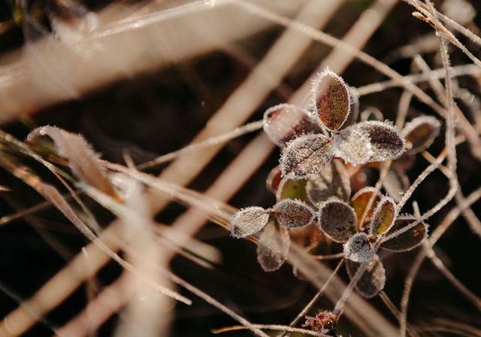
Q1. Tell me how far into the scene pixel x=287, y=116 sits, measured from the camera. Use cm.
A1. I'd say 11.4 cm.

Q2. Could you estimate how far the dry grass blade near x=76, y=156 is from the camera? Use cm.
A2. The camera is 12.0 cm from the dry grass blade near x=76, y=156.

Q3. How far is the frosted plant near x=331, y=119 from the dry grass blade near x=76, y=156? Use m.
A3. Estimated: 0.045 m.

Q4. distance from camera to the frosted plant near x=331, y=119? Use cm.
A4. It's 10.9 cm away.

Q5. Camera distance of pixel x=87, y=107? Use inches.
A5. Roughly 5.5 in.

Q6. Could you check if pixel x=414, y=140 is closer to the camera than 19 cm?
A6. Yes.

